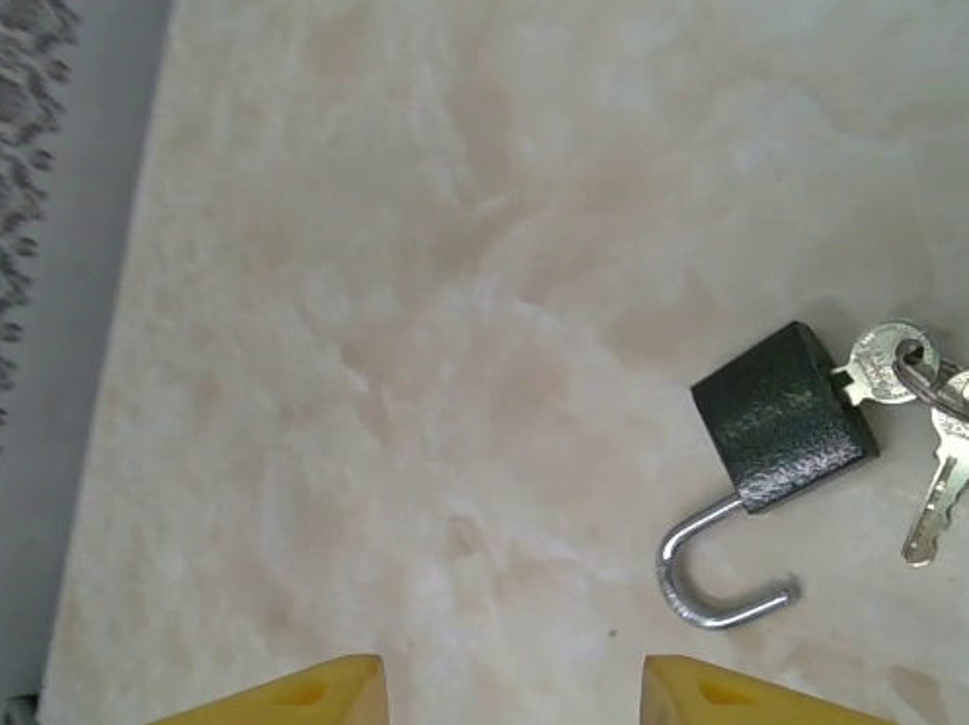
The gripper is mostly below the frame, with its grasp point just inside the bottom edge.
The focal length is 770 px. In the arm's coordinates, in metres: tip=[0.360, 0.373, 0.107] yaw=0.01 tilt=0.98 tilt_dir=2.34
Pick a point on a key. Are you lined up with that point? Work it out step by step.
Key: at (884, 367)
Going straight down, the gripper lands at: (837, 635)
Error right in the picture: about 0.016 m
Error up in the picture: about 0.053 m
Picture right, in the arm's axes = (cos(yaw), sin(yaw)) = (cos(0.01), sin(0.01)) = (1.000, 0.010)
Picture up, in the arm's axes = (-sin(yaw), cos(yaw)) = (-0.010, 1.000)
Move = error right * picture right + error up * picture up = 0.016 * (1.000, 0.010) + 0.053 * (-0.010, 1.000) = (0.015, 0.053) m
Target = tip + move = (0.360, 0.373) + (0.015, 0.053) = (0.375, 0.426) m
Length of the move = sqrt(0.015^2 + 0.053^2) = 0.055 m
Lined up (within 0.02 m)? 0.055 >= 0.02, so no
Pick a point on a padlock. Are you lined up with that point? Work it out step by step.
Padlock: at (786, 416)
Going straight down, the gripper lands at: (837, 635)
Error right in the picture: about -0.001 m
Error up in the picture: about 0.044 m
Picture right, in the arm's axes = (cos(yaw), sin(yaw)) = (cos(0.01), sin(0.01)) = (1.000, 0.010)
Picture up, in the arm's axes = (-sin(yaw), cos(yaw)) = (-0.010, 1.000)
Move = error right * picture right + error up * picture up = -0.001 * (1.000, 0.010) + 0.044 * (-0.010, 1.000) = (-0.001, 0.044) m
Target = tip + move = (0.360, 0.373) + (-0.001, 0.044) = (0.359, 0.417) m
Length of the move = sqrt((-0.001)^2 + 0.044^2) = 0.044 m
Lined up (within 0.02 m)? 0.044 >= 0.02, so no
